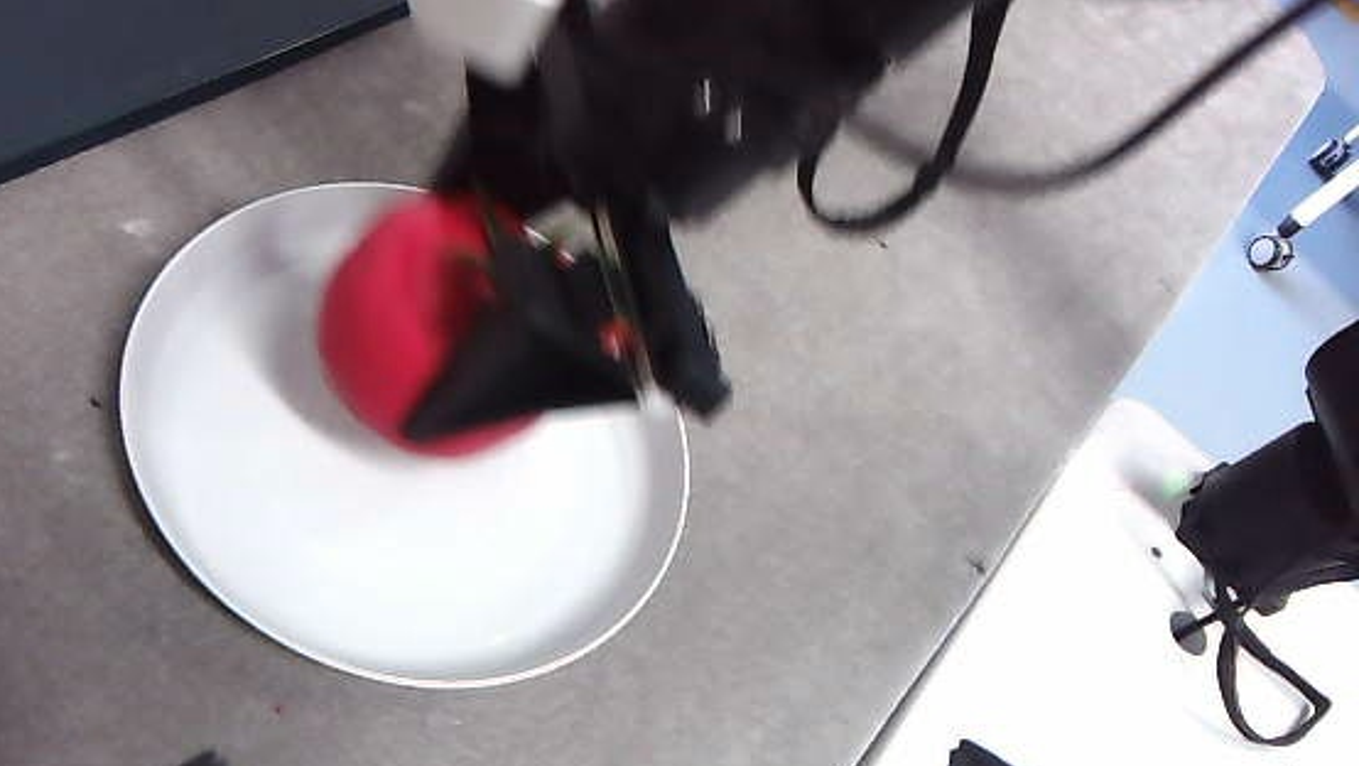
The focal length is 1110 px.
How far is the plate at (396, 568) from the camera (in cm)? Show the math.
Real size: about 18.2 cm
Edges: (167, 268), (605, 639)
Size in the image = sqrt((605 - 167)^2 + (639 - 268)^2) = 574 px
Distance from the camera = focal length * real size / size in the image = 1110 * 18.2 / 574 = 35.2 cm
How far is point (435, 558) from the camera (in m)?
0.359
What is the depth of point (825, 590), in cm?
41.9
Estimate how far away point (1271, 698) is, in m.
0.490
